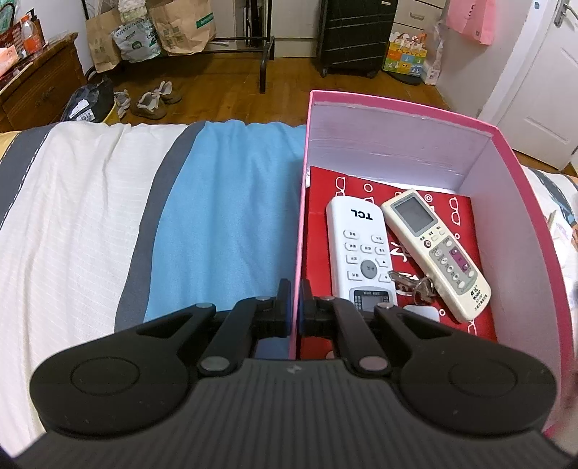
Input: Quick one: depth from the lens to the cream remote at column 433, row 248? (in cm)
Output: 22.6
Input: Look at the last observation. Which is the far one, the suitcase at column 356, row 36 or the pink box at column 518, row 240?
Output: suitcase
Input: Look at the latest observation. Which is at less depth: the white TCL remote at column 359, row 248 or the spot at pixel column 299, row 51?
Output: white TCL remote at column 359, row 248
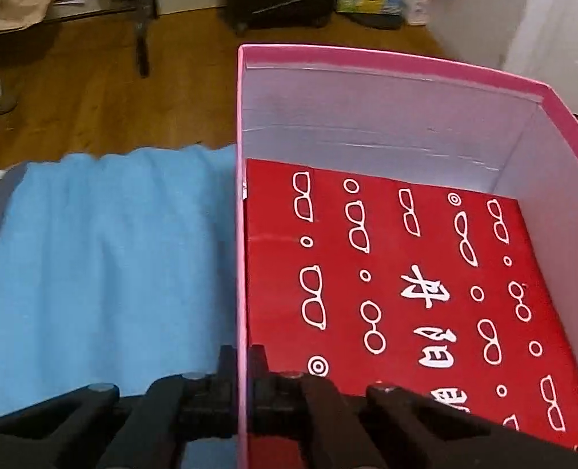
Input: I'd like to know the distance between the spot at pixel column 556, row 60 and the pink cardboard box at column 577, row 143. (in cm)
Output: 123.2
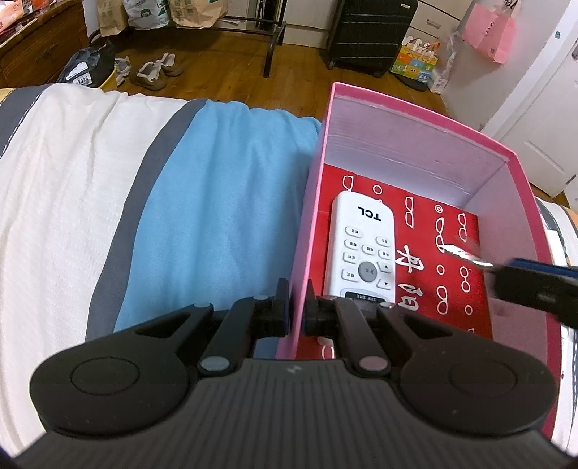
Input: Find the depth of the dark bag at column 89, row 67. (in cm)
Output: 50.8
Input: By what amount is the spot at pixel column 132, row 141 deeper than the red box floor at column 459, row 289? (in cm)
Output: 4.5
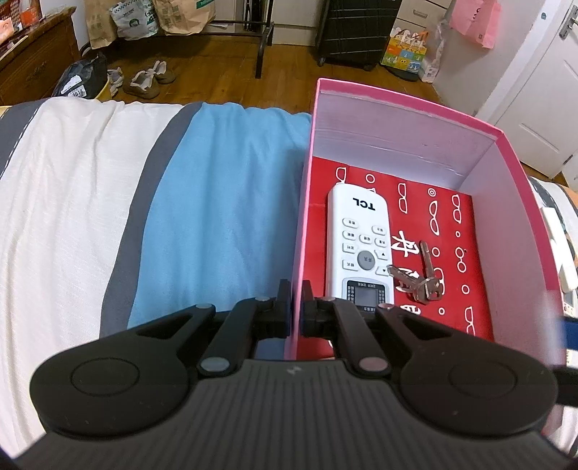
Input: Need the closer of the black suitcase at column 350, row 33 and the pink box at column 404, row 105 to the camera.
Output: pink box
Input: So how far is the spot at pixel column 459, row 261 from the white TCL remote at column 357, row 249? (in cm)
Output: 12.8
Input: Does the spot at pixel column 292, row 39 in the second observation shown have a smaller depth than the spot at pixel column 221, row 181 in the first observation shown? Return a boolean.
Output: False
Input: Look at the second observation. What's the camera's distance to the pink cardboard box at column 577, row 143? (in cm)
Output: 22.2
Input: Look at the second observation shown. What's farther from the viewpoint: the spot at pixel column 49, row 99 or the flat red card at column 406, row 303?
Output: spot at pixel column 49, row 99
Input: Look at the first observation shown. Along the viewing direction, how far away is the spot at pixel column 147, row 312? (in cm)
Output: 20.8
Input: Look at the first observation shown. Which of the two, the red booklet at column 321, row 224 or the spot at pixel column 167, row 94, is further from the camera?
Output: spot at pixel column 167, row 94
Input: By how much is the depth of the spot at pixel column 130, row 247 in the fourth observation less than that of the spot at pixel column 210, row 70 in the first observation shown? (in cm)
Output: 100.9
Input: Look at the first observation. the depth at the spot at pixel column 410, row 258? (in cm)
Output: 23.9
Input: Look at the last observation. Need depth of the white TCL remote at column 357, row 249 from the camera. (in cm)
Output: 20.3
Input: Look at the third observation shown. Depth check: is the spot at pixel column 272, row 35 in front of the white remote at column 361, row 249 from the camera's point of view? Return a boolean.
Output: False
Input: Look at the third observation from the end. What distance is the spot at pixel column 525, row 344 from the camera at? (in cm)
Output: 22.6
